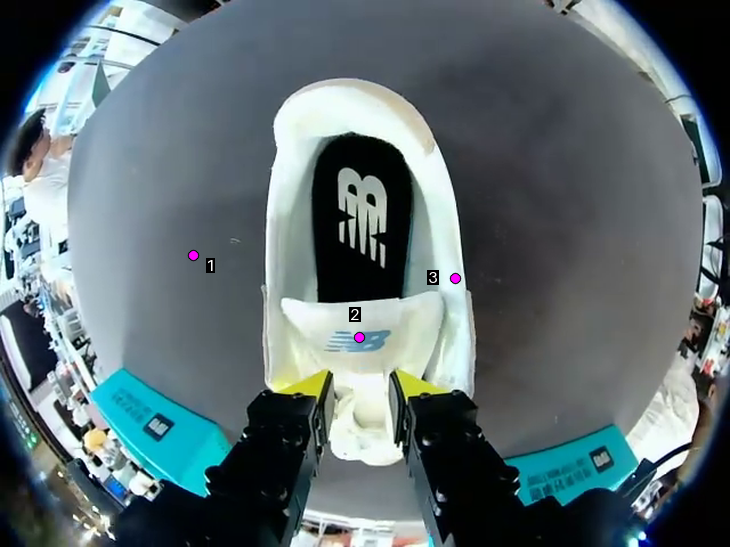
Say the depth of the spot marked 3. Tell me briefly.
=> Approximately 9.7 centimeters.
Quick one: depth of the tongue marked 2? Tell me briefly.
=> Maybe 9.9 centimeters.
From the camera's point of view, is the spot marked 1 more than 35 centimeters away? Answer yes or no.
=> No.
